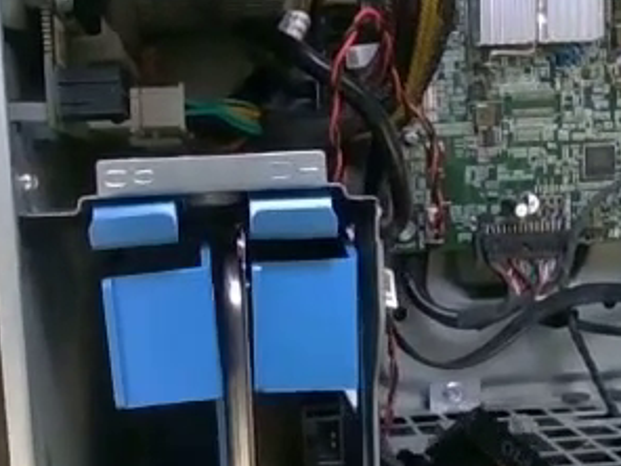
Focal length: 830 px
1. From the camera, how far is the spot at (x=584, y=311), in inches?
12.9in
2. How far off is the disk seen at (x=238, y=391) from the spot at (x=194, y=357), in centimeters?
1.2cm
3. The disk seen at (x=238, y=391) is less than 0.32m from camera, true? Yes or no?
yes
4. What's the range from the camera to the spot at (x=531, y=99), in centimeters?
30.7cm
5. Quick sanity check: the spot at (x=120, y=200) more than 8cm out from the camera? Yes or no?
yes
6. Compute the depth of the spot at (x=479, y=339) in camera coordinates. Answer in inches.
12.7in
